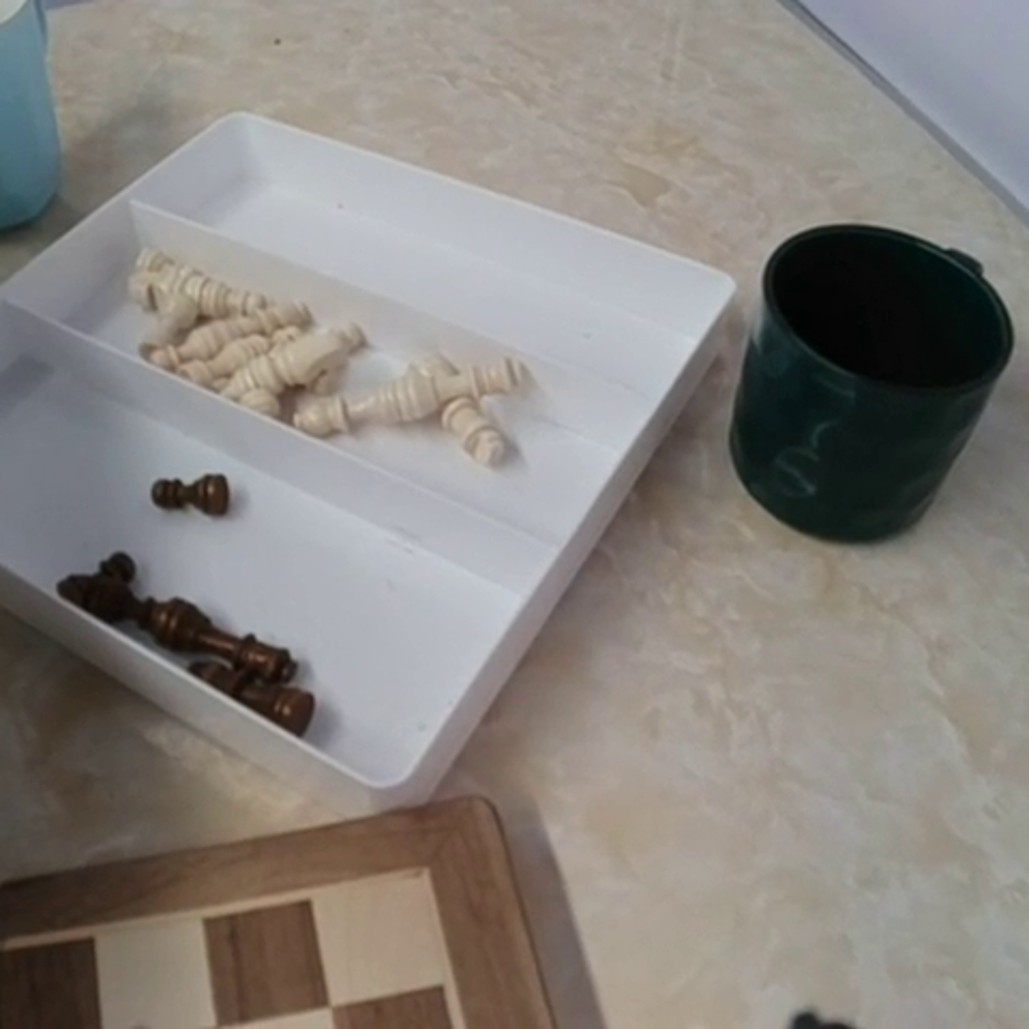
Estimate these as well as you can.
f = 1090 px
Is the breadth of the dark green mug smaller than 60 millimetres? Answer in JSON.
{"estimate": false}
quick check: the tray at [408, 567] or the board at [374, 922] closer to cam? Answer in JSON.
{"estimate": "board"}
